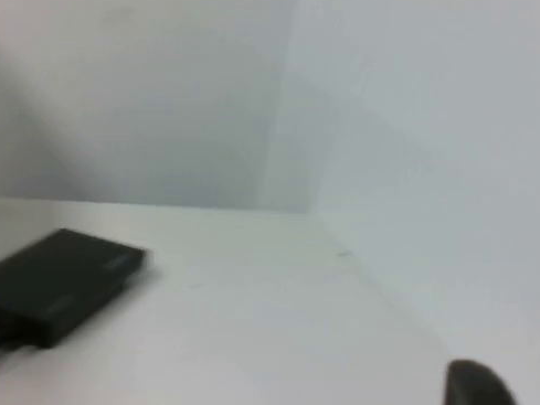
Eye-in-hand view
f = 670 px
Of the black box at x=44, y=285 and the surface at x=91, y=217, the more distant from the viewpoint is the surface at x=91, y=217.
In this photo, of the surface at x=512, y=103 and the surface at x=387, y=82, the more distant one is the surface at x=387, y=82.
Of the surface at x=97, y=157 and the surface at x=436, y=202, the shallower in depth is the surface at x=436, y=202.
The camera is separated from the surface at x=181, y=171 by 114.2 cm.
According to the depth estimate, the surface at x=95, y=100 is 103.9 cm from the camera.
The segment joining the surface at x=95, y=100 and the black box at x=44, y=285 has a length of 45.8 cm.
